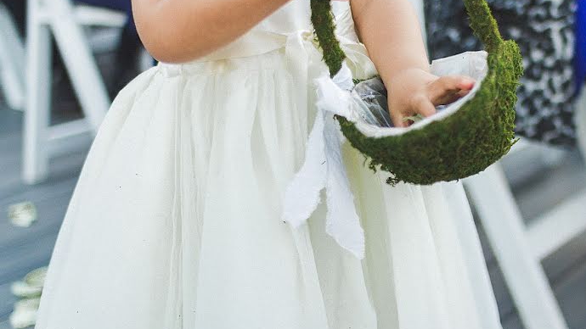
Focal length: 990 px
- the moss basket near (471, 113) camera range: 89.0 centimetres
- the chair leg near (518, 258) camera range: 162.8 centimetres
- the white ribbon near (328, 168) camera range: 99.7 centimetres
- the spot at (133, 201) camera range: 104.2 centimetres
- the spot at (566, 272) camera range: 184.6 centimetres
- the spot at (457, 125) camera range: 89.2 centimetres
